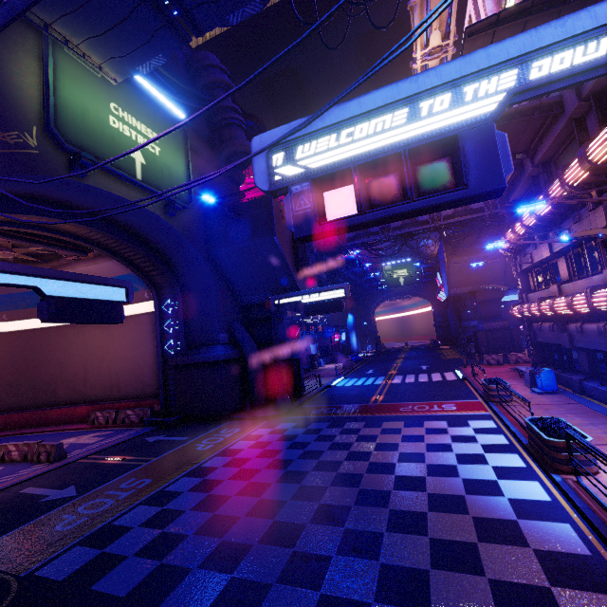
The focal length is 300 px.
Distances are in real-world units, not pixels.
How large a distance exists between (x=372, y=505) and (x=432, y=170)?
7981 millimetres

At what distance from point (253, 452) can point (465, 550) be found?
8563mm

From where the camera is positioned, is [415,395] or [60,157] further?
[415,395]

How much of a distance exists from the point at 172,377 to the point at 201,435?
6.56 m

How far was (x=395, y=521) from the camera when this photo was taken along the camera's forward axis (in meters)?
7.05

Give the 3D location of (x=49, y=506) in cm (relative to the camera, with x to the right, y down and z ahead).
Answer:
(-822, 659, 983)

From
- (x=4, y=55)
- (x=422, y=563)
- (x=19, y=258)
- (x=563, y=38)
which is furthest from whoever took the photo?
(x=19, y=258)

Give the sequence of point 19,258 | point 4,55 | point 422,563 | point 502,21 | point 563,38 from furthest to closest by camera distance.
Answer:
1. point 19,258
2. point 4,55
3. point 502,21
4. point 422,563
5. point 563,38

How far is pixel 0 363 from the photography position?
2434 centimetres

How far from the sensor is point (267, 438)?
14203mm

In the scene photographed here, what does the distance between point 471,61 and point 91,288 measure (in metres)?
11.8

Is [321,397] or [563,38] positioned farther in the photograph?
[321,397]

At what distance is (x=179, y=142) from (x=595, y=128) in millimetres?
19866

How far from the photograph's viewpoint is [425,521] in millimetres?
6930

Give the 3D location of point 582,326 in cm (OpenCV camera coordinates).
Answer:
(1252, 104, 1360)

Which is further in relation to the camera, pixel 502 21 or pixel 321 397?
pixel 321 397

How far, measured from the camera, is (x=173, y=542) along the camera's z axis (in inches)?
284

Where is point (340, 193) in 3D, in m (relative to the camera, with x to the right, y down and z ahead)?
(0.49, -1.43, 3.96)

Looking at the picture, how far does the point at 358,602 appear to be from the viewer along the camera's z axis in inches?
198

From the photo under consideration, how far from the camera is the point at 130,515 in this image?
28.6ft

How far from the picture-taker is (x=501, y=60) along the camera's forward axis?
3.36 m

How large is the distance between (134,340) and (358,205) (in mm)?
24010

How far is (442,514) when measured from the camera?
7.09 metres
